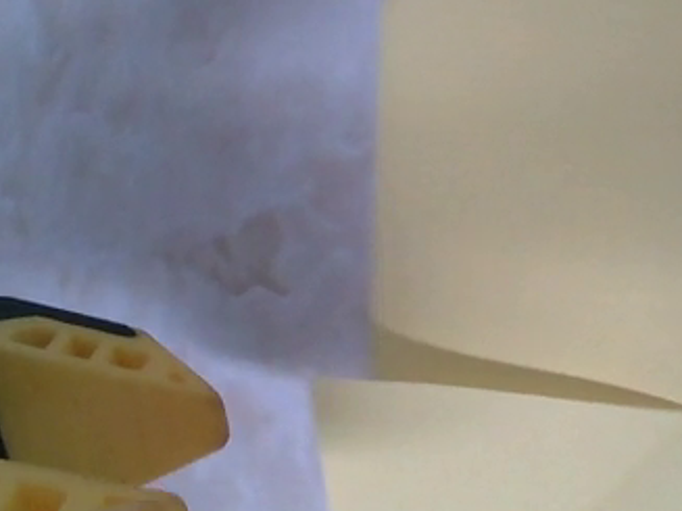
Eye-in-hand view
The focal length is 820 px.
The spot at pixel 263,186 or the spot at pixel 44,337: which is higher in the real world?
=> the spot at pixel 44,337
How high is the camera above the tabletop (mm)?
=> 155 mm
